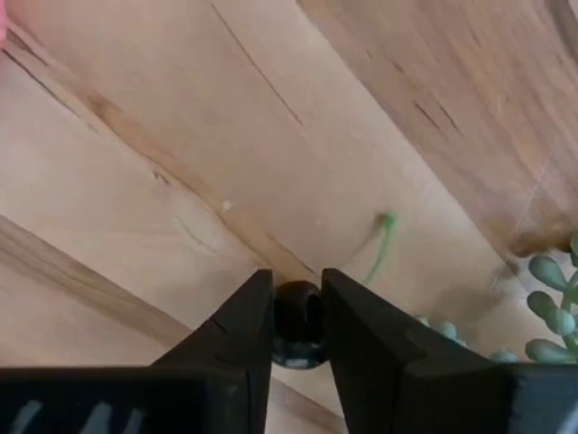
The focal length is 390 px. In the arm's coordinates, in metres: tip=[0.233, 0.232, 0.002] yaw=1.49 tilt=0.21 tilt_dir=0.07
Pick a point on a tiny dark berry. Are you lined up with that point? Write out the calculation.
Tiny dark berry: pixel (294, 326)
Spot straight below the gripper: (297, 256)
Error right in the image ≈ -0.002 m
Error up in the image ≈ -0.010 m
Image right, in the arm's axes = (cos(yaw), sin(yaw)) = (cos(1.49), sin(1.49)) = (0.081, 0.997)
Image up, in the arm's axes = (-sin(yaw), cos(yaw)) = (-0.997, 0.081)
Move = error right * image right + error up * image up = -0.002 * (0.081, 0.997) + (-0.010) * (-0.997, 0.081) = (0.010, -0.003) m
Goal = tip + move = (0.233, 0.232) + (0.010, -0.003) = (0.243, 0.229) m
Length of the move = sqrt(0.010^2 + (-0.003)^2) = 0.010 m
Lined up (within 0.02 m)? 0.010 < 0.02, so yes
